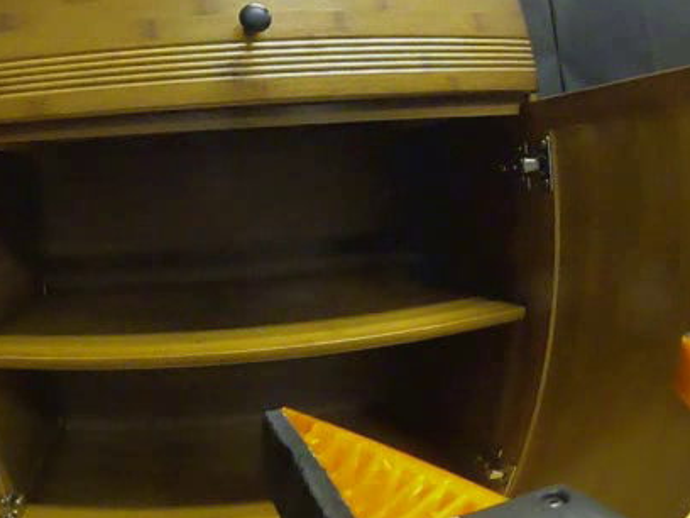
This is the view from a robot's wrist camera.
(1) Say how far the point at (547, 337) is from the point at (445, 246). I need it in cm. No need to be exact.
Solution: 25 cm.
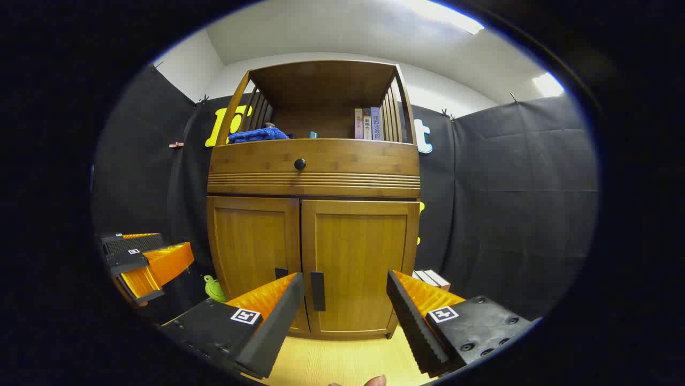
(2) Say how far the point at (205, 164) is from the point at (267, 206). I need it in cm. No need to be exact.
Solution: 74 cm.
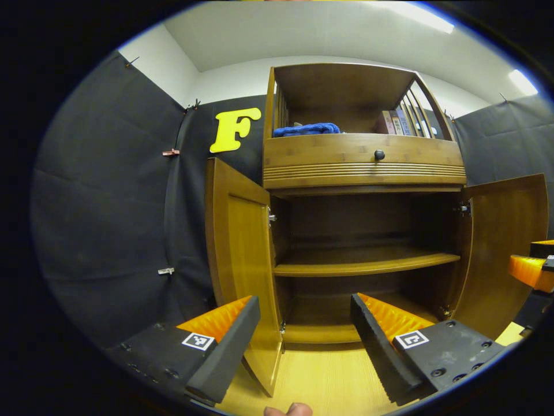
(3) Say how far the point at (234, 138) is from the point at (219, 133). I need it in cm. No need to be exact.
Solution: 11 cm.
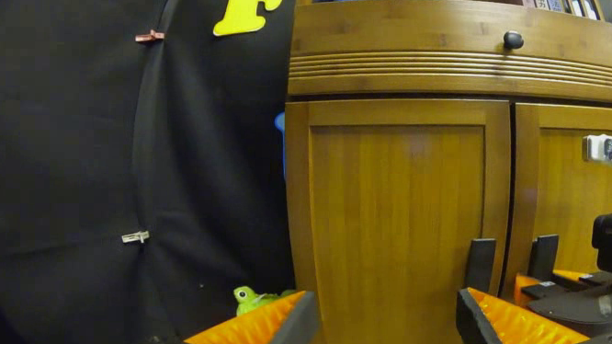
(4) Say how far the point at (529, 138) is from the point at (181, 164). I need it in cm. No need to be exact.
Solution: 92 cm.
